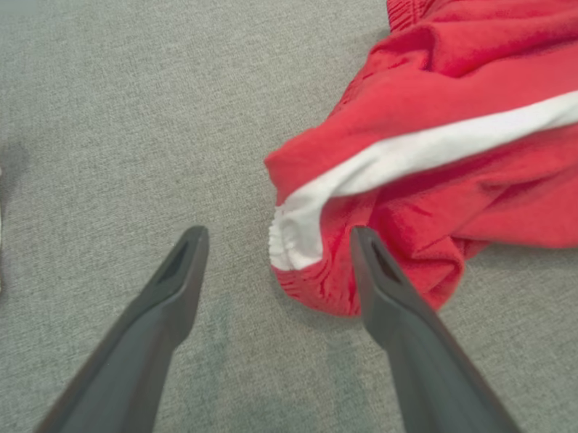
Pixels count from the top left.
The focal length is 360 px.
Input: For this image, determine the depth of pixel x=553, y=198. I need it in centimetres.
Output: approximately 14 cm
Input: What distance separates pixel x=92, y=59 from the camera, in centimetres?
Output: approximately 21 cm
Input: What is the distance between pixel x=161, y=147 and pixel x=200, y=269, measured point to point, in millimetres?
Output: approximately 114 mm
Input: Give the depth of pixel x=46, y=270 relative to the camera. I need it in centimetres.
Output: approximately 16 cm
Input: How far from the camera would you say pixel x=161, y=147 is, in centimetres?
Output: approximately 18 cm
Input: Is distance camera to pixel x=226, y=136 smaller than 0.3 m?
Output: yes
